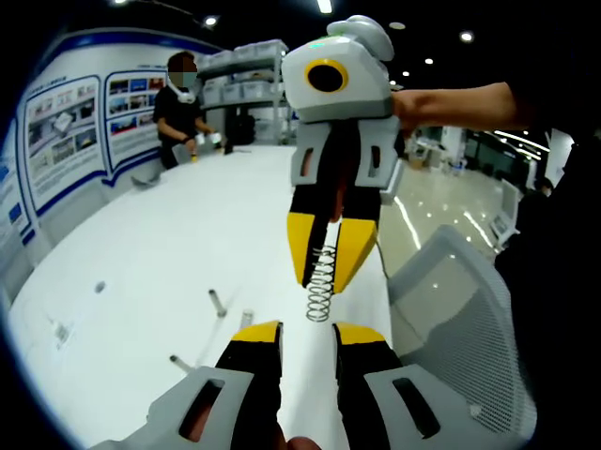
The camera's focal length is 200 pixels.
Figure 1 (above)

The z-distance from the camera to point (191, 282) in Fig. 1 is 0.328 m.
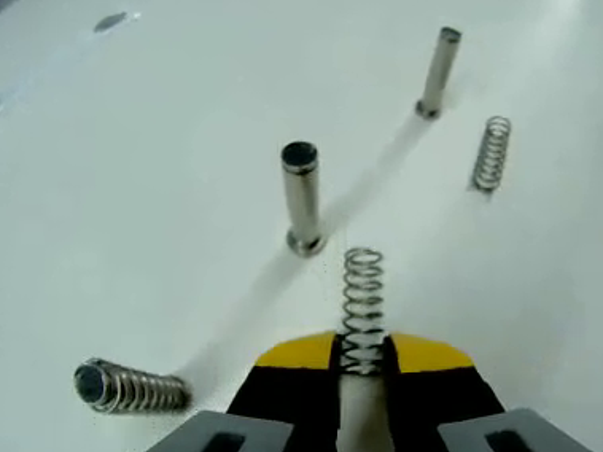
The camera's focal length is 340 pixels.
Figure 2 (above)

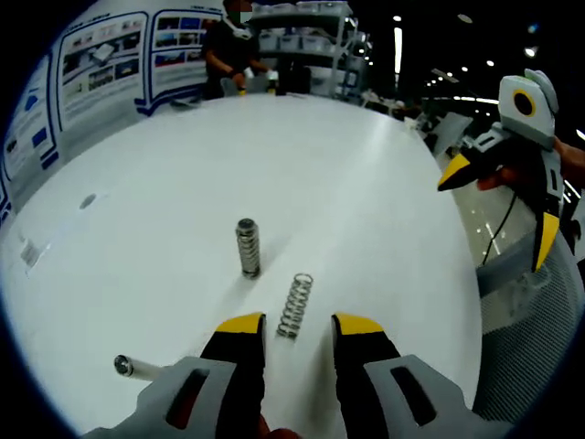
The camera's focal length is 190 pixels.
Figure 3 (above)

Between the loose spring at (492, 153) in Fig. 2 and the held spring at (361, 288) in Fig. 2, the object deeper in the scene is the loose spring.
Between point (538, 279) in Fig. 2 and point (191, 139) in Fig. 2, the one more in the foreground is point (538, 279) in Fig. 2.
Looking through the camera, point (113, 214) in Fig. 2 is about 0.160 m away.
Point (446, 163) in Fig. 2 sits 0.169 m from the camera.
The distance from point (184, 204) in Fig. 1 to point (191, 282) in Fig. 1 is 0.388 m.
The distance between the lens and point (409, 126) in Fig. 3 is 0.774 m.
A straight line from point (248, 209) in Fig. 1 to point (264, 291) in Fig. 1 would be 0.318 m long.
